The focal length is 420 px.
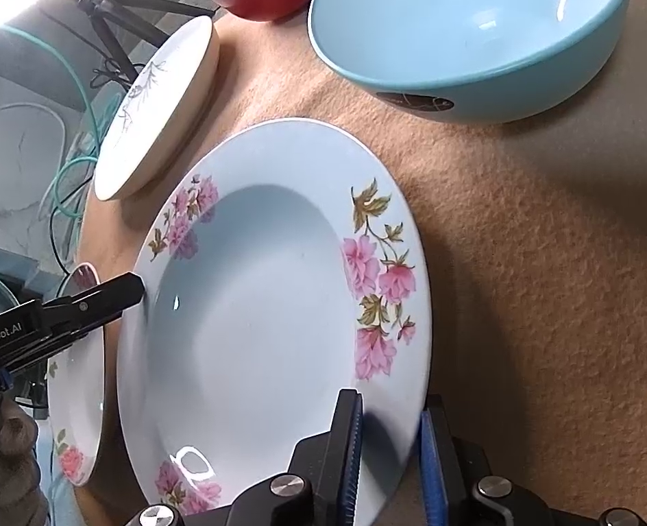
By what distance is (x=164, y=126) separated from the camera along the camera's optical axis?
10.41 inches

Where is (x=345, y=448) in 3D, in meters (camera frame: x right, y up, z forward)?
(0.004, -0.041, 0.089)

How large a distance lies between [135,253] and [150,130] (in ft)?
0.428

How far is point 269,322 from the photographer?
7.24 inches

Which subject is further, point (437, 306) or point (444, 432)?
point (437, 306)

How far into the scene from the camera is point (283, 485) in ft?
0.244

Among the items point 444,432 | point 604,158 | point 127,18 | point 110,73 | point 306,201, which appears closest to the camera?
point 444,432

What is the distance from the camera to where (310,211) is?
169 millimetres

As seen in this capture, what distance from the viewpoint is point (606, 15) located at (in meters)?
0.072

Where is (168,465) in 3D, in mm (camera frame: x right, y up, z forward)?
(-83, -101, 189)

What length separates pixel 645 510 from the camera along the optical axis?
0.078 metres

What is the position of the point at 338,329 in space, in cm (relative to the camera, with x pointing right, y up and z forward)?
(0.6, -2.4, 15.4)

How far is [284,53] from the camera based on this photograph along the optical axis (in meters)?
0.251

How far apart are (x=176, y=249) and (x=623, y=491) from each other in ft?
0.748

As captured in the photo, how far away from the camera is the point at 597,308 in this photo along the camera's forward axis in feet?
0.344

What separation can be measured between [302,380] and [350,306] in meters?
0.037

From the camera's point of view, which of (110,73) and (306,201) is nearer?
(306,201)

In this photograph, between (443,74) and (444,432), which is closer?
(444,432)

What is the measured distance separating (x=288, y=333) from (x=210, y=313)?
0.199 ft

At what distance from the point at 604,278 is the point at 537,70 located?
0.212 ft

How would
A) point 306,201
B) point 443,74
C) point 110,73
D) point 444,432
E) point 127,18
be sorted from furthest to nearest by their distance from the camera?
point 110,73
point 127,18
point 306,201
point 443,74
point 444,432

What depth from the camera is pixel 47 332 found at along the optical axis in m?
0.175

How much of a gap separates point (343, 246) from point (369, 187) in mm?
22
